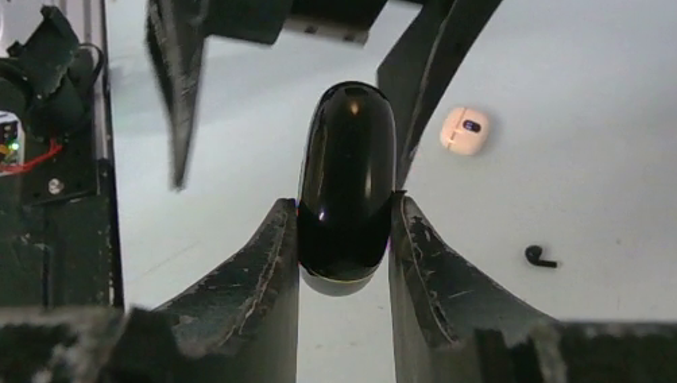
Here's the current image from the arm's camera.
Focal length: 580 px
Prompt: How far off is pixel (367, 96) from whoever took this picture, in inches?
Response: It's roughly 5.7 inches from the lens.

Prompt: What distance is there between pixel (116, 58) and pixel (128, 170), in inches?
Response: Looks like 6.3 inches.

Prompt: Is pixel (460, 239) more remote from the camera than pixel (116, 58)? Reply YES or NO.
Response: NO

